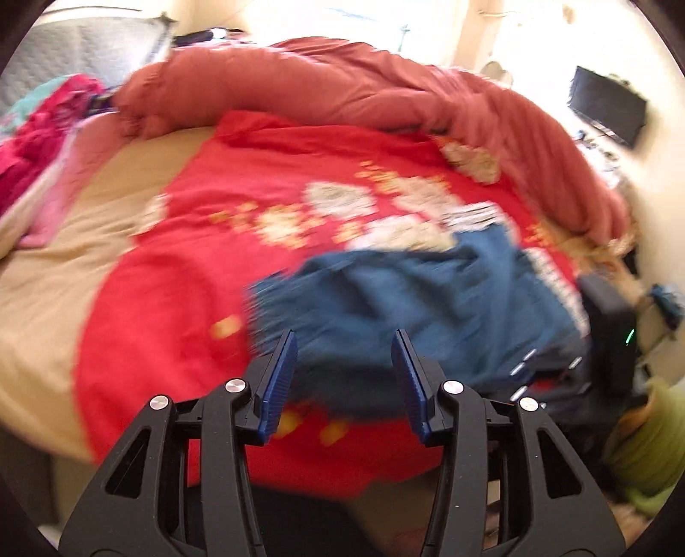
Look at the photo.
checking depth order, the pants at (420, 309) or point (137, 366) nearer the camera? Point (137, 366).
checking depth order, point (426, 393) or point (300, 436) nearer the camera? Point (426, 393).
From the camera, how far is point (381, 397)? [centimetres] ~17.1 cm.
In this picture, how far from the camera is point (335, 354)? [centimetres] ~17.7 cm.
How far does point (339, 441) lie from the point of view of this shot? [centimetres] ~17.4 cm.
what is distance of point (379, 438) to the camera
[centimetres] ~18.4 cm.
